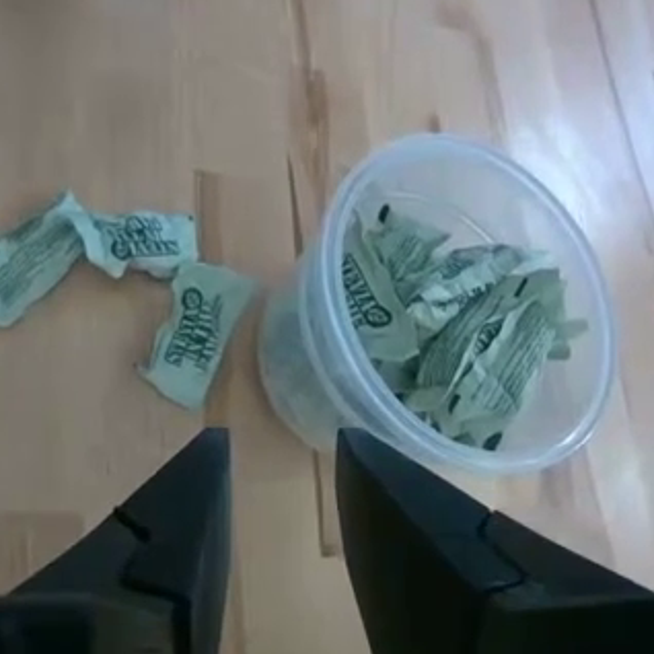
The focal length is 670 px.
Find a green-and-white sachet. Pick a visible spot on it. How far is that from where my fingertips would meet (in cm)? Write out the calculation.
Where the fingertips would meet: pixel (301, 464), depth ≈ 10.9 cm
Green-and-white sachet: pixel (212, 291), depth ≈ 25.2 cm
Forward = object depth - fingertip depth = 25.2 - 10.9 = 14.3 cm
Right of the fingertips ≈ -1.9 cm
Down from the fingertips ≈ -4.0 cm
Straight-line distance = √(forward² + right² + down²) = √(14.3² + (-1.9)² + (-4.0)²) = 15.0 cm
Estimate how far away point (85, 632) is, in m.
0.04
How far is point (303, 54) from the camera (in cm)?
31.4
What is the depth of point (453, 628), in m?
0.07
